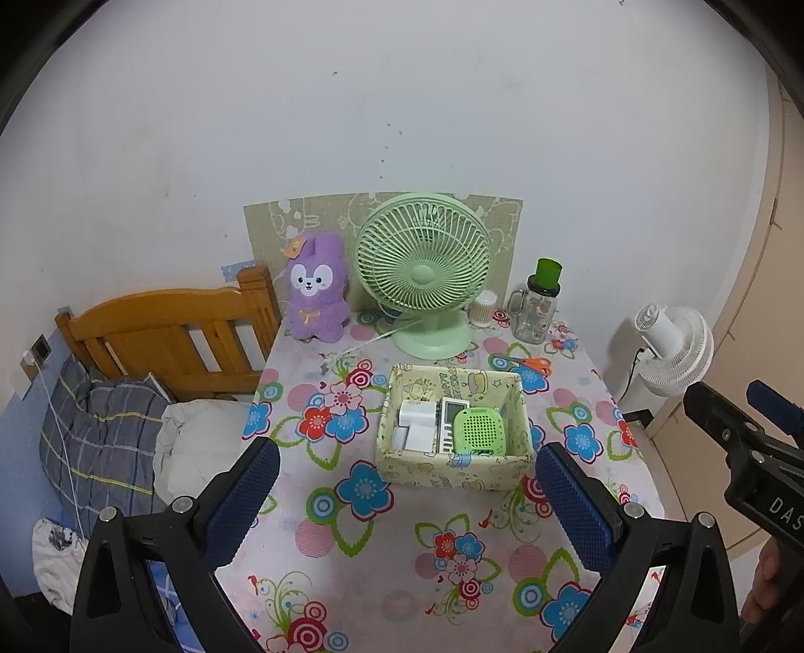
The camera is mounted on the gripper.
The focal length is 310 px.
Input: When swapping the green lid and the purple plush, which object travels toward the right of the frame: the purple plush or the green lid?
Output: the purple plush
Input: Which half of the photo, left or right, would you crop off to get rid of the green lid?
Output: right
